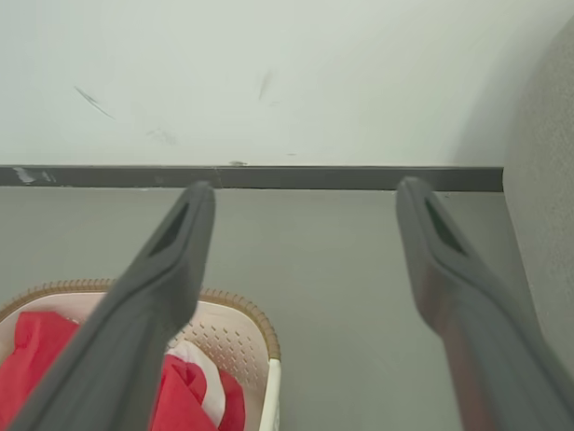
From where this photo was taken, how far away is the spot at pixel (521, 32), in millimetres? 467 mm
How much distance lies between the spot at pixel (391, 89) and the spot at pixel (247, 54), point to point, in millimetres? 179 mm
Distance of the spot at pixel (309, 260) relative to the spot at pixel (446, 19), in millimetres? 332 mm
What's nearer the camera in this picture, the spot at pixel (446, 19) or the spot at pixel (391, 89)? the spot at pixel (446, 19)
